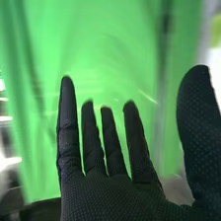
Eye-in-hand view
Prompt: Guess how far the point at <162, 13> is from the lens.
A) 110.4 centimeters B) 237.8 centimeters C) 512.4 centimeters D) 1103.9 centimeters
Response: A) 110.4 centimeters

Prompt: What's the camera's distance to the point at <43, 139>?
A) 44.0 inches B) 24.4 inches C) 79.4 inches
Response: A) 44.0 inches

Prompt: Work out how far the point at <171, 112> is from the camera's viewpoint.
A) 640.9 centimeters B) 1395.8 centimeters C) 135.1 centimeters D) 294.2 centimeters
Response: C) 135.1 centimeters

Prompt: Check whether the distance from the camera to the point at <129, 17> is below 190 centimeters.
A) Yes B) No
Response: A) Yes

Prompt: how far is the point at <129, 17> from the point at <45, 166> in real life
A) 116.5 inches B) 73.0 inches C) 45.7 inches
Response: C) 45.7 inches

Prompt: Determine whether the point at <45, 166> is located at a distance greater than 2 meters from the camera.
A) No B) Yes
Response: A) No

